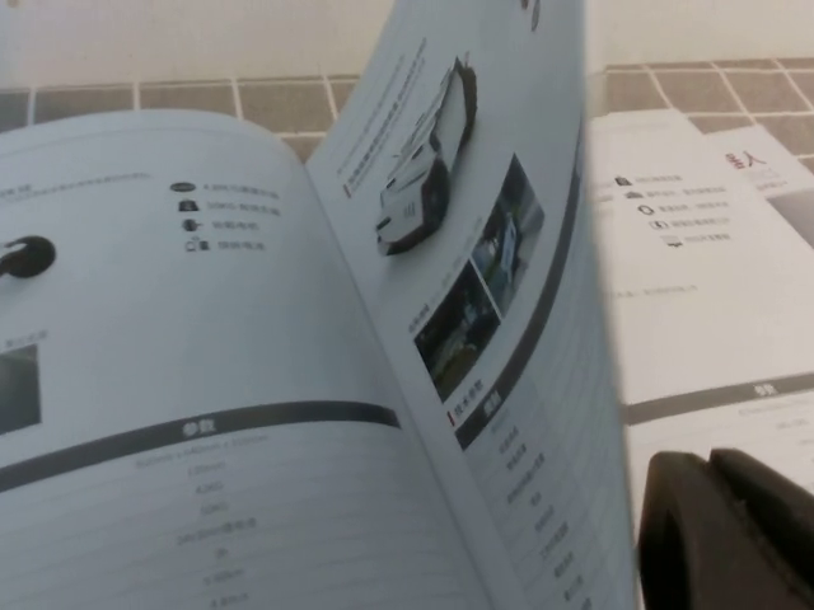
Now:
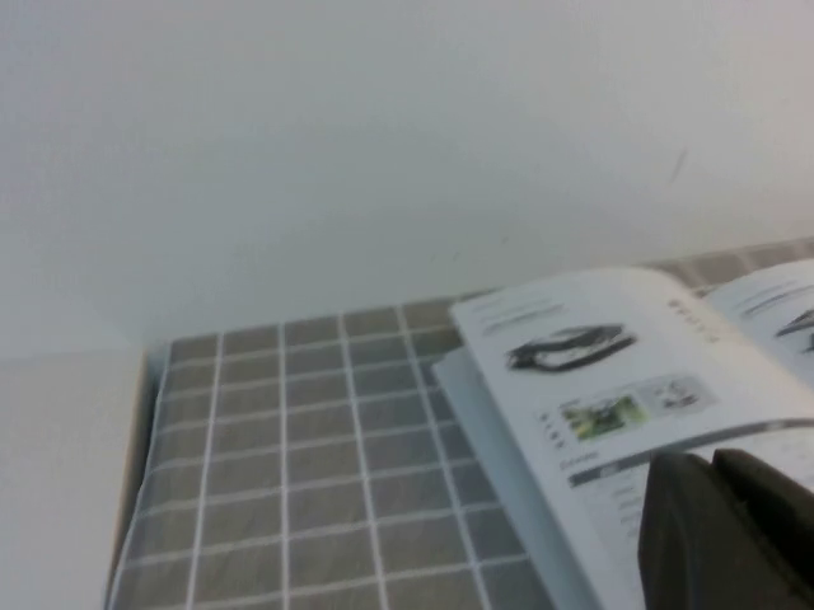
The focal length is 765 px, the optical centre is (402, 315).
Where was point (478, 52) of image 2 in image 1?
out of view
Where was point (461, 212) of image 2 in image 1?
out of view
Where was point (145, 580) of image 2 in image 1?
out of view
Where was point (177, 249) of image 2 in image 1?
out of view
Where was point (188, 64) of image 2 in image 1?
out of view
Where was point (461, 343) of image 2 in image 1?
out of view
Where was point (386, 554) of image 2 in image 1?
out of view
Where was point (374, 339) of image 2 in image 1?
out of view
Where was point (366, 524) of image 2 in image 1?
out of view
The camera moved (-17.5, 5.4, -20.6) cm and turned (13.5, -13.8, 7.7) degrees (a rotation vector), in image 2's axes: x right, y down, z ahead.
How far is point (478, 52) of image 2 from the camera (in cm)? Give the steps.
Same point in image 1: out of view, so can't triangulate
Depth by eye ≈ 51.0 cm
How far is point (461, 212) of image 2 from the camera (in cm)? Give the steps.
Same point in image 1: out of view, so can't triangulate
Depth by eye ≈ 58.5 cm
